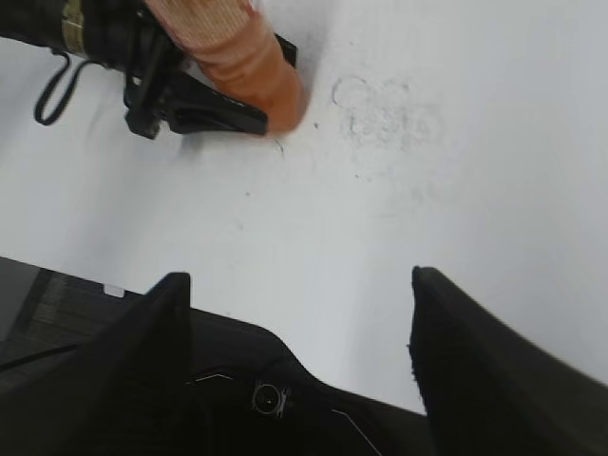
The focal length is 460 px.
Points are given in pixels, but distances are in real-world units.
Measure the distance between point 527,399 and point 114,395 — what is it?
62mm

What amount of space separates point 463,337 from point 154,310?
0.061m

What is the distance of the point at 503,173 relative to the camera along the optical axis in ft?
1.071

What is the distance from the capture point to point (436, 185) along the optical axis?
0.335m

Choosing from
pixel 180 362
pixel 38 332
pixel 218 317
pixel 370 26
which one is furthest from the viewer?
pixel 38 332

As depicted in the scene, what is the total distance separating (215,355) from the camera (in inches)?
45.41

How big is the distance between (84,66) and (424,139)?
329 mm

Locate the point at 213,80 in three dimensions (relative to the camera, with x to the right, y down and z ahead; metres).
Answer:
(-0.062, -0.087, 0.312)

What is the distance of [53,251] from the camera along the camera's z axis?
1.298 feet

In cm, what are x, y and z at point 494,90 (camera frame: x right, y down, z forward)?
(13.9, -8.8, 34.6)

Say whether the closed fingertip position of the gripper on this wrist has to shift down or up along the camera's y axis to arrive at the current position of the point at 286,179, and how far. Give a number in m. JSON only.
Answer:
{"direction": "up", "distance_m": 0.050}

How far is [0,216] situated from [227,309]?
0.780ft

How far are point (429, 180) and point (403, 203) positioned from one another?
25 mm

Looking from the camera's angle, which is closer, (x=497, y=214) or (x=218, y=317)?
(x=497, y=214)

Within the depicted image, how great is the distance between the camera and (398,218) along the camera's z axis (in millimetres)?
335

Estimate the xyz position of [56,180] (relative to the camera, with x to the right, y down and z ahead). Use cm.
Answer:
(-22.2, -2.6, 41.7)

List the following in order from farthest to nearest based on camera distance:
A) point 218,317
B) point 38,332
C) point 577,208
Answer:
point 38,332 > point 218,317 > point 577,208

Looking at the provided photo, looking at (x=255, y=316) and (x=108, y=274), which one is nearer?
(x=255, y=316)

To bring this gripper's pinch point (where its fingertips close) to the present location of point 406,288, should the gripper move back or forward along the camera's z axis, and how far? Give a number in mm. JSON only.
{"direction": "forward", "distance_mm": 198}

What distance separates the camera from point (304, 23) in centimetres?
40.6

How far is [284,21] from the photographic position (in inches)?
16.20

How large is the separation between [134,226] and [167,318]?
30.6 cm

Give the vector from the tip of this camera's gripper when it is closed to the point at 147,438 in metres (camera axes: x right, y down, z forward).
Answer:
(-0.029, 0.018, -0.031)

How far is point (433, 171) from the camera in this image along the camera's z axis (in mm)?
339

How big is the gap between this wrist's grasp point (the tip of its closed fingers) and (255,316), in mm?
226

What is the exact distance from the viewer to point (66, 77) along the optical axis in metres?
0.452
